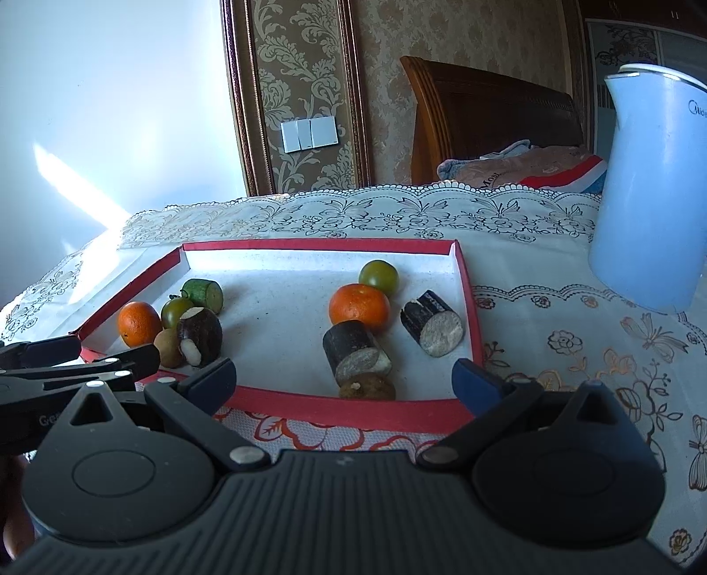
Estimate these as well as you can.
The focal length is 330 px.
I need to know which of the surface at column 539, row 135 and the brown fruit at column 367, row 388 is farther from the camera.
The surface at column 539, row 135
